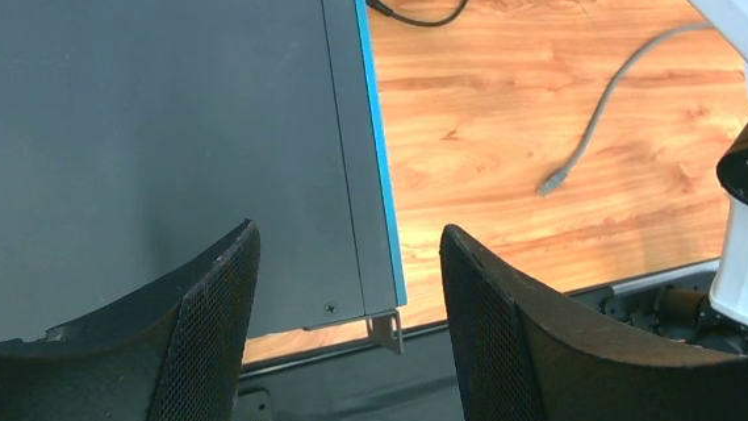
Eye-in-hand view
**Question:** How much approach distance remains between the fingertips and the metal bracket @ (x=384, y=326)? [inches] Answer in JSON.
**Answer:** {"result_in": 0.4}

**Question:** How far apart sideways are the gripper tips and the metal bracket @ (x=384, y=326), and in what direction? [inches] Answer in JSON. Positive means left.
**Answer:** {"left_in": -0.6}

